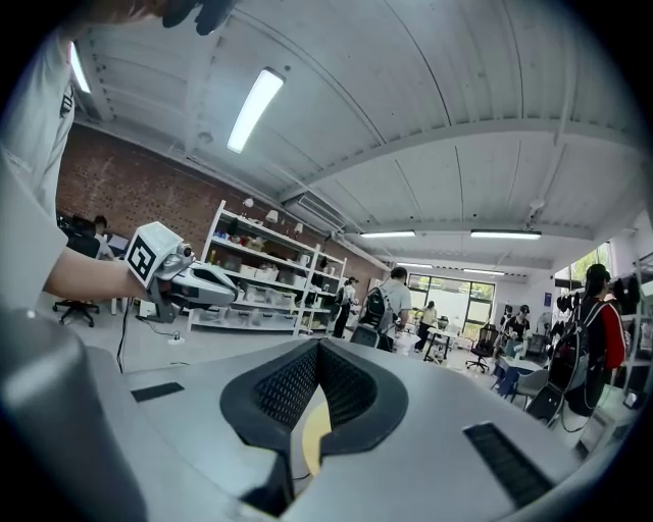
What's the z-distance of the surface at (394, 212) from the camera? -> ~2.8 m.
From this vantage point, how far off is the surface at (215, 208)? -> ~2.4 m.
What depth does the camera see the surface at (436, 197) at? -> ~2.0 m.
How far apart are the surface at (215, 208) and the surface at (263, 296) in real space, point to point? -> ~1.9 m.
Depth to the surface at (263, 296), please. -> ~2.6 m.
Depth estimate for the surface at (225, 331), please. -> ~2.2 m.
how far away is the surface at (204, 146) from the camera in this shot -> ~1.9 m.
